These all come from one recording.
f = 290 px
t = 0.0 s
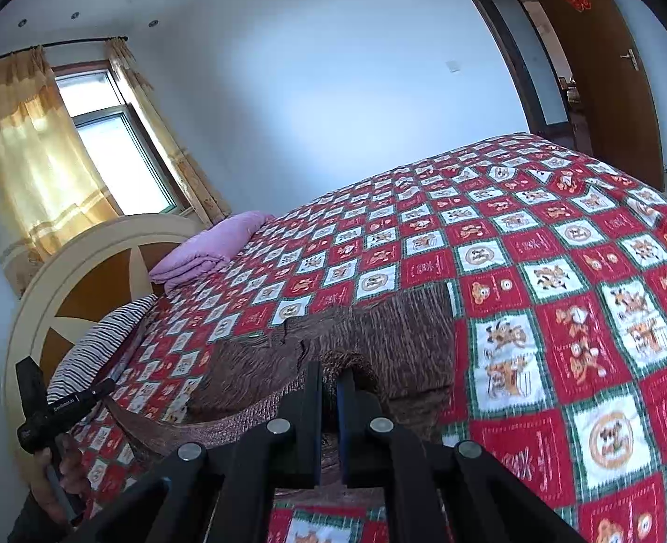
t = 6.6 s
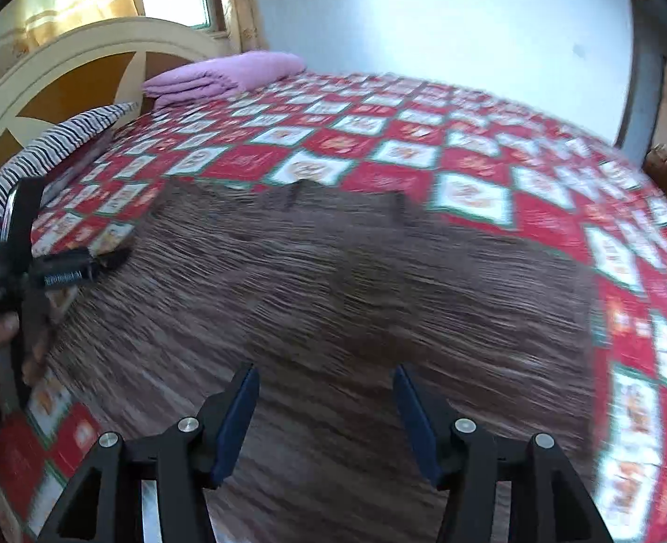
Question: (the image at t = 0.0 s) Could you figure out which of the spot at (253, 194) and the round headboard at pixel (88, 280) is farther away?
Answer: The spot at (253, 194).

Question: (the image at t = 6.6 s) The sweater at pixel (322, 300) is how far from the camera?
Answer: Around 0.19 m.

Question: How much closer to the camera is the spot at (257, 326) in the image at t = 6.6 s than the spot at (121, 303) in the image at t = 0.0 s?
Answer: 0.94 m.

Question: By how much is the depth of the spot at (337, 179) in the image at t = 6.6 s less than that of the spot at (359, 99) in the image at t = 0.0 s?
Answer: 1.52 m.

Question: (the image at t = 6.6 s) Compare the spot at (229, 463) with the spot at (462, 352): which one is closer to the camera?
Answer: The spot at (229, 463).

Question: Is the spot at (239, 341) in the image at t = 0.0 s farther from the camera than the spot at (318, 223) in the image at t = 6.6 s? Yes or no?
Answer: Yes.

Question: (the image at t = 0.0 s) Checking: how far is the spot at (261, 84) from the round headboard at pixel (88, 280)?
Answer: Around 1.82 m.

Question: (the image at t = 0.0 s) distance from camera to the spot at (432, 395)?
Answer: Around 0.26 m.

